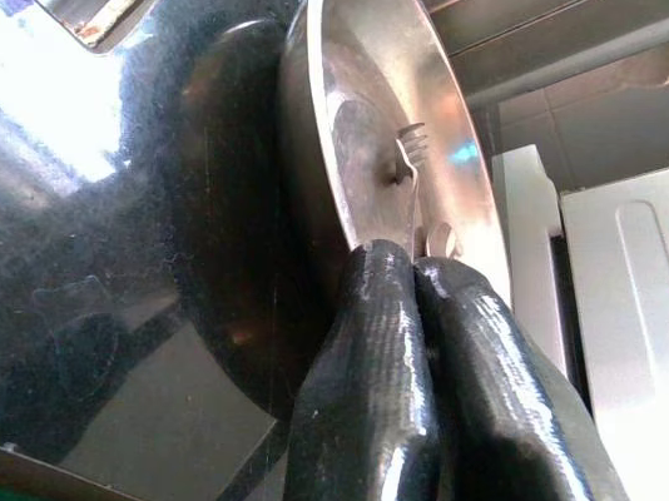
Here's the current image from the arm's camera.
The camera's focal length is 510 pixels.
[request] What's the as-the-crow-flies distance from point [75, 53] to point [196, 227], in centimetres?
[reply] Close to 4.6 centimetres.
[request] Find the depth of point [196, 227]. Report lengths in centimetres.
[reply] 12.7 centimetres.
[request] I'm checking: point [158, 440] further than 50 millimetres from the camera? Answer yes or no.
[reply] Yes.
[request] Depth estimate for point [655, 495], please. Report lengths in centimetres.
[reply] I'd say 33.4 centimetres.
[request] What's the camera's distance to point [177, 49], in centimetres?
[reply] About 13.6 centimetres.
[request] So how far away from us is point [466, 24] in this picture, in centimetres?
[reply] It's about 31.7 centimetres away.
